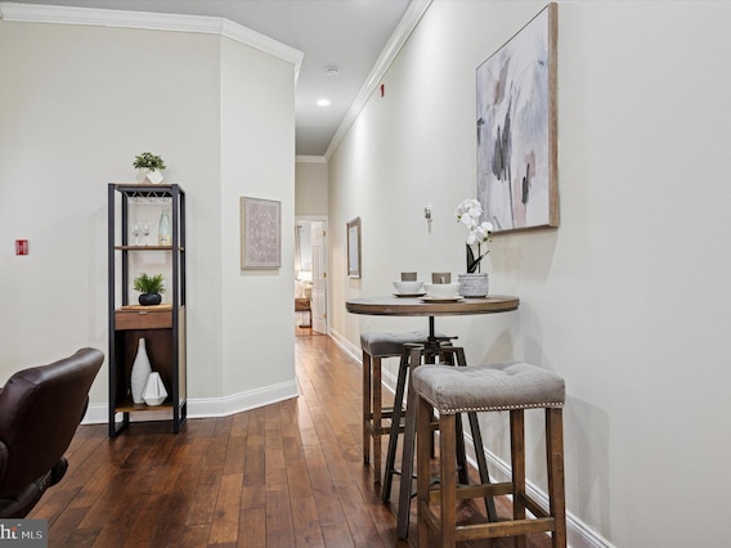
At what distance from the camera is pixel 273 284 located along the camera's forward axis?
445 cm

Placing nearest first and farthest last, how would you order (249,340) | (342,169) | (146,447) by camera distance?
(146,447), (249,340), (342,169)

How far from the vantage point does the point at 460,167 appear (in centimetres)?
306

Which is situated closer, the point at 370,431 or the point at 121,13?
the point at 370,431

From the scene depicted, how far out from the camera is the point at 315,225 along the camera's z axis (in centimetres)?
939

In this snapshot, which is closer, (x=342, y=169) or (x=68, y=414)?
(x=68, y=414)

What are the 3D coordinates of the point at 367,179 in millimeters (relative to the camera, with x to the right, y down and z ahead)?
(22, -1037, 5613)

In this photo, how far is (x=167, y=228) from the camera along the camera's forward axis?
3.79 metres

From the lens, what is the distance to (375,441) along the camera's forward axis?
8.89 feet

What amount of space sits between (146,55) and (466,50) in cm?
254

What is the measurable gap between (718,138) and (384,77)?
3.92 meters

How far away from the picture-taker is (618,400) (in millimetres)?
1726

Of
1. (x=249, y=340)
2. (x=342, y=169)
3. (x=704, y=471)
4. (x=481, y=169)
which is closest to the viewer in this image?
(x=704, y=471)

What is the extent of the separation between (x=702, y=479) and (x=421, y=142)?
2.90 metres

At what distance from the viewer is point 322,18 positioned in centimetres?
403

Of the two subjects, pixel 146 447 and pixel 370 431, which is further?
pixel 146 447

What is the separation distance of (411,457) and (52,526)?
1.58 m

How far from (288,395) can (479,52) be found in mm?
3148

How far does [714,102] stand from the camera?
1.35 metres

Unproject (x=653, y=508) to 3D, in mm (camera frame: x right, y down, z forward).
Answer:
(893, 729, 1580)

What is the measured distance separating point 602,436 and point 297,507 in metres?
1.39

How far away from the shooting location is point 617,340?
1.73 meters

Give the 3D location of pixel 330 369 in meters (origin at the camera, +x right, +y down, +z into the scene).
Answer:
(-0.40, 1.08, 5.79)
